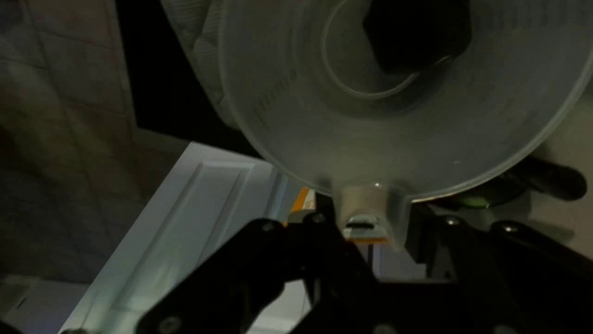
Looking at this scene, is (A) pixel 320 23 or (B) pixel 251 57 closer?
(B) pixel 251 57

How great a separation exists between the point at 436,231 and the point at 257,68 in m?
0.11

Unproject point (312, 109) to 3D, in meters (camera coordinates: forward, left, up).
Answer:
(0.206, -0.008, 0.036)

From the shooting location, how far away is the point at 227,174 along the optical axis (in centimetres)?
133.8

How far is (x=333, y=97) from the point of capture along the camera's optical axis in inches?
8.91

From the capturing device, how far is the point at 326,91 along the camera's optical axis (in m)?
0.23

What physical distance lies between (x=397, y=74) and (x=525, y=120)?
87mm

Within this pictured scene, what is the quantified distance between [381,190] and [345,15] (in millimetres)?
126

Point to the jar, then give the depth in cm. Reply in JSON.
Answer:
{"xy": [370, 148], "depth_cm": 18.9}

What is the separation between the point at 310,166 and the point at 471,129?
82mm

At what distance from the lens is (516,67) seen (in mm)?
159

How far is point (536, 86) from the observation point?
0.15m

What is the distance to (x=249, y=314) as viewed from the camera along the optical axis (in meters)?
0.11

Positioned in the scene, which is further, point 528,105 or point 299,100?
point 299,100

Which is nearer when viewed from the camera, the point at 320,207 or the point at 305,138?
the point at 320,207

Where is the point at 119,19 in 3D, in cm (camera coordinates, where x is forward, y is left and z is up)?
(39.0, 20.6, 17.0)

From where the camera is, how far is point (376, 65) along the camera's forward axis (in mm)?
224

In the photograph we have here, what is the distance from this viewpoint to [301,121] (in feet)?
0.63
